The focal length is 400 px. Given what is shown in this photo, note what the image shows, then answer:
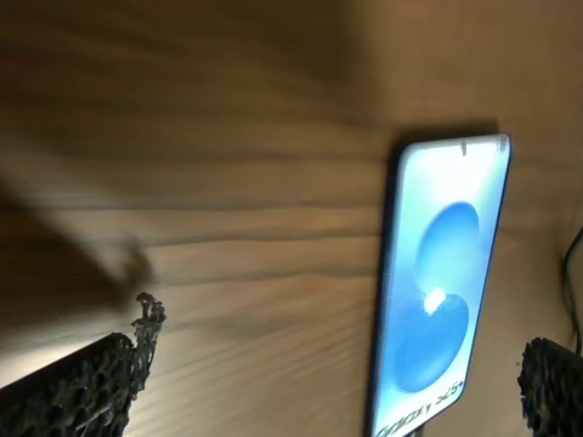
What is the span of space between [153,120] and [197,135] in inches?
0.45

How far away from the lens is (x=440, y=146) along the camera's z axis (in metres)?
0.152

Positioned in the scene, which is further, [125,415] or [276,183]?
[276,183]

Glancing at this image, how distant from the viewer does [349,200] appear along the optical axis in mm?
143

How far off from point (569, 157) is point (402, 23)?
176 mm

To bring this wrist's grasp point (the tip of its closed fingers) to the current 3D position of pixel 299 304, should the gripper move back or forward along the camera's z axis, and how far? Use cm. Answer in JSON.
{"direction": "forward", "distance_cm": 5.0}

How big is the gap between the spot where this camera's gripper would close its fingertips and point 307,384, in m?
0.075

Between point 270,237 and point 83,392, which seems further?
point 270,237

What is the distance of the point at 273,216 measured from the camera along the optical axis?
0.419 feet

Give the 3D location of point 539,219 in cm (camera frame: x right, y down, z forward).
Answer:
(16.0, 0.0, 23.8)

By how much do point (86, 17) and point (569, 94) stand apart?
0.785ft

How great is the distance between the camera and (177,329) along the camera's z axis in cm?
12.2

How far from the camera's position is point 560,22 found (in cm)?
18.4

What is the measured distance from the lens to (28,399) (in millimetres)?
68

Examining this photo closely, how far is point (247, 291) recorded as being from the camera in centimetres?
13.1

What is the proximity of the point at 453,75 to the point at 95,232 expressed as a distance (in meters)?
0.139

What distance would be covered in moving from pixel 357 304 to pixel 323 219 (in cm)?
4.6

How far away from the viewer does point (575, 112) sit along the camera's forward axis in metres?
0.222

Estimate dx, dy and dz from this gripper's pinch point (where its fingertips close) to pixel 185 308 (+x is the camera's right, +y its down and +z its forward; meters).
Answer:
(-0.041, -0.007, 0.026)

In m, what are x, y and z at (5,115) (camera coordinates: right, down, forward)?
(-0.058, -0.021, 0.086)

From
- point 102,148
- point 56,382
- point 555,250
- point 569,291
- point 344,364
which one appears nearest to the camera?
point 56,382

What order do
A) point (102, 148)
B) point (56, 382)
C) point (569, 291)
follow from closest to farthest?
1. point (56, 382)
2. point (102, 148)
3. point (569, 291)

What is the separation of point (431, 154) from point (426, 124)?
0.51 inches

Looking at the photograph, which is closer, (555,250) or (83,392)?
(83,392)

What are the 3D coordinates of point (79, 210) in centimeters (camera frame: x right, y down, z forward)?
(-5.0, -0.2, 9.8)

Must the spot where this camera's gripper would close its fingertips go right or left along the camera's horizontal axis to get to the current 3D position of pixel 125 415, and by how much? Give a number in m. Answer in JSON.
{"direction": "left", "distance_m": 0.049}

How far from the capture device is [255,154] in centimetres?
11.8
